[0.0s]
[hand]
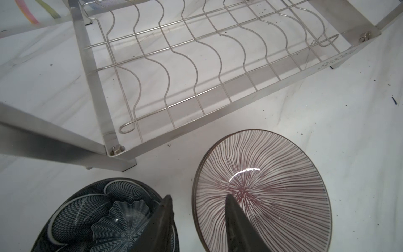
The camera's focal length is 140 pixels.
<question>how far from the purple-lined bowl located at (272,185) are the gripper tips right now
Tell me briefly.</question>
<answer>Something like 111 mm.</answer>
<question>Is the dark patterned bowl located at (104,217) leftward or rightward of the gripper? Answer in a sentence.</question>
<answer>The answer is left.</answer>
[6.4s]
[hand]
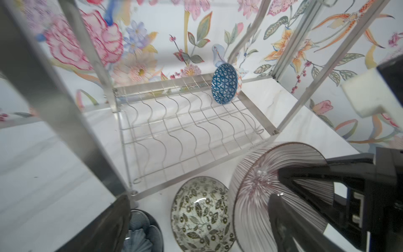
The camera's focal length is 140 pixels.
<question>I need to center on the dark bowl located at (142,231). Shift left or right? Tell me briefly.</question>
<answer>Left, as far as I can tell.</answer>
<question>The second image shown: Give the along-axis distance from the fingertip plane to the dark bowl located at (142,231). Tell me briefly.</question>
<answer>Roughly 76 mm ahead of the tips.</answer>
